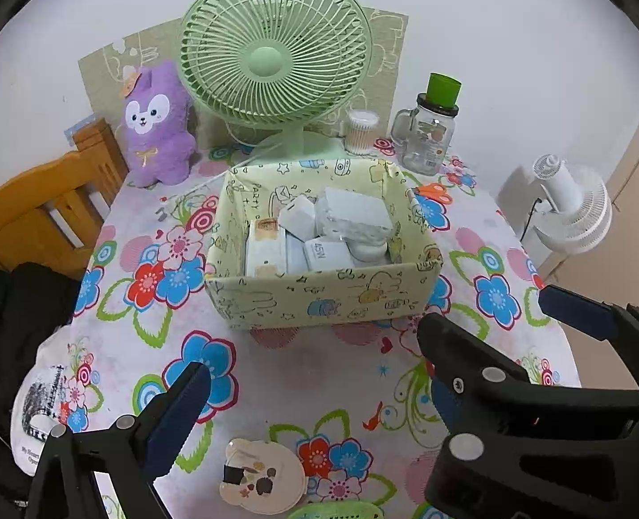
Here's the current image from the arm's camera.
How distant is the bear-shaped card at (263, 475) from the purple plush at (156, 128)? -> 19.1 in
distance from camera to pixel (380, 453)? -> 8.0 in
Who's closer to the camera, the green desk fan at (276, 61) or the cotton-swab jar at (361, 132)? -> the green desk fan
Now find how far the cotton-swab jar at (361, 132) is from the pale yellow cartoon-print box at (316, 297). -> 13.9 in
